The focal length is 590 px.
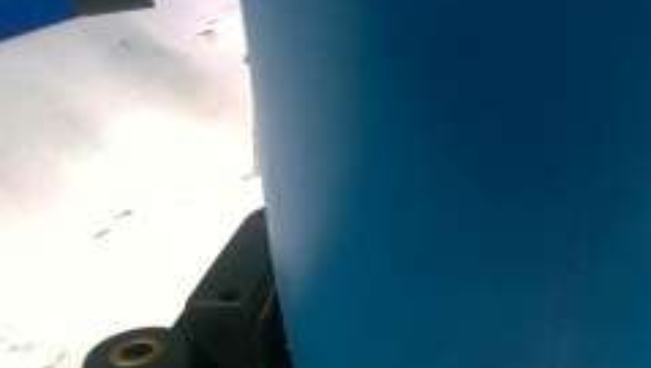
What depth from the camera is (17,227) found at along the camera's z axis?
24.1cm

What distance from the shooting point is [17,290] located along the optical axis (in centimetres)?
21.6

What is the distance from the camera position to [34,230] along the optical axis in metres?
0.239

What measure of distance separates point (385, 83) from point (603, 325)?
0.030 meters

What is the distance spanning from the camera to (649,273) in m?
0.050

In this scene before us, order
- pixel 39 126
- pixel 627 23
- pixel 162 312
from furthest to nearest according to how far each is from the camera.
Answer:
1. pixel 39 126
2. pixel 162 312
3. pixel 627 23

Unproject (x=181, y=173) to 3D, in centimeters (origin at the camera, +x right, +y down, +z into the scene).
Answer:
(-5.8, -0.4, 25.4)

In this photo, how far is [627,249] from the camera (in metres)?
0.048

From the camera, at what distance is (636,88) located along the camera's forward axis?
0.135ft

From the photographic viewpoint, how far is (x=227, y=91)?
0.974 feet

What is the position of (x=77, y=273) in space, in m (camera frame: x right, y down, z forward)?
(-0.085, 0.032, 0.218)

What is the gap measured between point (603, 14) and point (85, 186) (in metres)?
0.245

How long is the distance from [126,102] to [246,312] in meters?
0.247

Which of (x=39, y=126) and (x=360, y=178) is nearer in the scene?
(x=360, y=178)

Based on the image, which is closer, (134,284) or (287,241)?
(287,241)

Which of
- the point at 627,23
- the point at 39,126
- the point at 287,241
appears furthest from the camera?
the point at 39,126

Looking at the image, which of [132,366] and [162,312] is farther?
[162,312]

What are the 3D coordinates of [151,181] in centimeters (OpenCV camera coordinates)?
(-7.0, -0.1, 25.3)

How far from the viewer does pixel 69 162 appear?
27.0 cm

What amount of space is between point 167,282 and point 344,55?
176mm

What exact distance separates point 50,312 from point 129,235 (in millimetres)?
37

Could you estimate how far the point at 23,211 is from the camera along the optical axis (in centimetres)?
24.9
